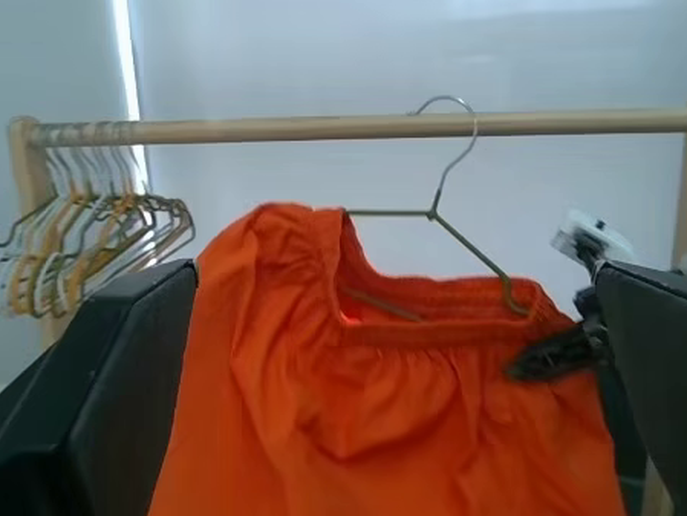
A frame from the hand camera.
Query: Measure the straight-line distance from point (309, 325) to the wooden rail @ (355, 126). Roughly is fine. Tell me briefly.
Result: The 3D distance between point (309, 325) and the wooden rail @ (355, 126) comes to 28 centimeters.
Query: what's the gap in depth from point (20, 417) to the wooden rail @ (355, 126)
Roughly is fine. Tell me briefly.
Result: Behind point (20, 417), at a greater camera distance, sits the wooden rail @ (355, 126), by 58 centimeters.
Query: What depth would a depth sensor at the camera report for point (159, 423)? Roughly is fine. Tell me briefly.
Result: The range from the camera to point (159, 423) is 8 centimeters.
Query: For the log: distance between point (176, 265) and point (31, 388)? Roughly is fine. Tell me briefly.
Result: Point (31, 388) lies at a distance from point (176, 265) of about 3 centimeters.
